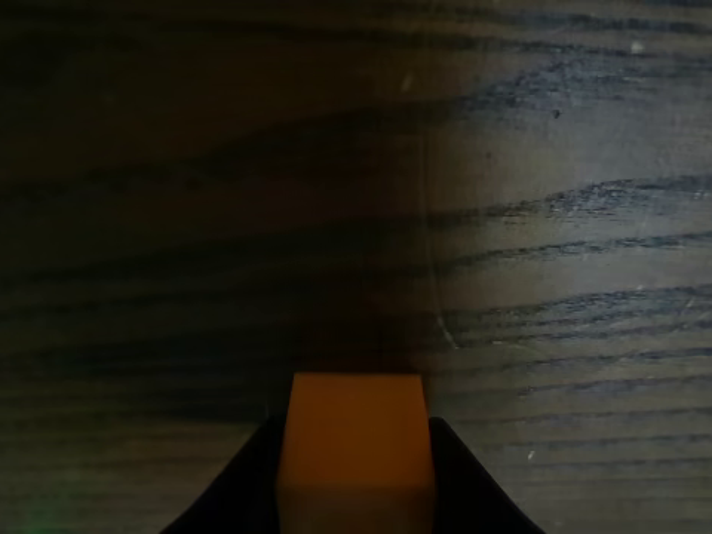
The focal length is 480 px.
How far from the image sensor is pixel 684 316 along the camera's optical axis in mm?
90

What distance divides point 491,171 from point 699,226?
0.038 meters

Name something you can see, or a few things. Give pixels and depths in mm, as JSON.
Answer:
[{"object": "orange cube", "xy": [359, 427], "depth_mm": 83}, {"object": "wood-grain table", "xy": [598, 223], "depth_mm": 82}]

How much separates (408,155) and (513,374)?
50 millimetres

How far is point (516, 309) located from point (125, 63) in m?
0.077

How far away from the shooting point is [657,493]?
113 millimetres

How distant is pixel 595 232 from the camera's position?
0.270 ft

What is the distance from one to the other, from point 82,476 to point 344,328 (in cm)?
7.5

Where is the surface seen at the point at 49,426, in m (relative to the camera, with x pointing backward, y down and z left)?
(-0.104, 0.035, 0.067)

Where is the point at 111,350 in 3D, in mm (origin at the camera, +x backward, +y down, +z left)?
(-94, 17, 48)

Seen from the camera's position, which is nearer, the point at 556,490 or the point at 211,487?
the point at 211,487

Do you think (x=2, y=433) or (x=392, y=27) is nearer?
(x=392, y=27)

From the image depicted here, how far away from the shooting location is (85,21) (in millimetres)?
67

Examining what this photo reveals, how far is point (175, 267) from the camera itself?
0.085 m

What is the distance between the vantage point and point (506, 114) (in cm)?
7.4

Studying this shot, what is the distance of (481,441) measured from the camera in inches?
4.13

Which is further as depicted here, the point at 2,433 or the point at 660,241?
the point at 2,433

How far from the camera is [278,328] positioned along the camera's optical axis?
0.091 m
